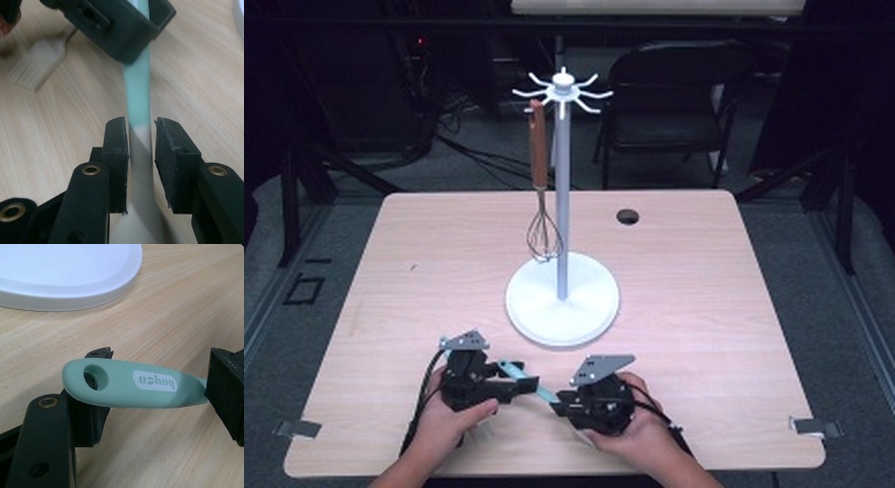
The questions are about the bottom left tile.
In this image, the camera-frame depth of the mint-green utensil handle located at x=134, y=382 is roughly 0.080 metres.
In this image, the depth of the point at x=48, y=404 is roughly 0.076 metres.
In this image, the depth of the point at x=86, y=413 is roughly 0.080 metres.
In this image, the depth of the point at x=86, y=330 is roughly 0.153 metres.
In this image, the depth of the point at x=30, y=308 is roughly 0.142 metres.
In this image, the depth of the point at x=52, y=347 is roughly 0.137 metres.
